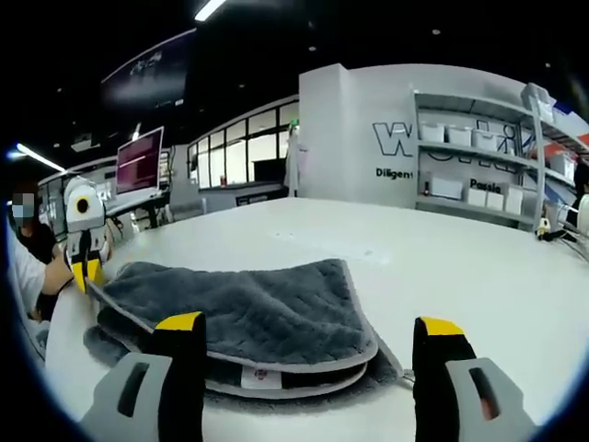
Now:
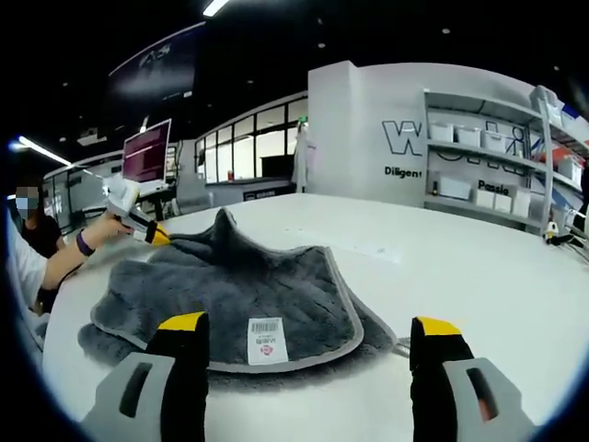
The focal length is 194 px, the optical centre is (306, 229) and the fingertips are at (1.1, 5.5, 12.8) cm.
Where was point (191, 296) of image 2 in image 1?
[192, 302]
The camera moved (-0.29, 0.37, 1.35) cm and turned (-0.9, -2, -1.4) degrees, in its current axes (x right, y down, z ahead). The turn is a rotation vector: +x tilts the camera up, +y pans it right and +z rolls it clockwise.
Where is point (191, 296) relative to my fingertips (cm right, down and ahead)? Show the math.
In image 1: (192, 302)
Lens distortion: too large to triangulate
Depth by eye ≈ 18.1 cm
Right of the camera ≈ -12.9 cm
Down from the camera ≈ 7.6 cm
Offset = (right, down, depth) − fingertips = (-12.9, 7.6, 18.1) − (1.1, 5.5, 12.8) = (-14.0, 2.1, 5.3) cm
Between the fingers? no
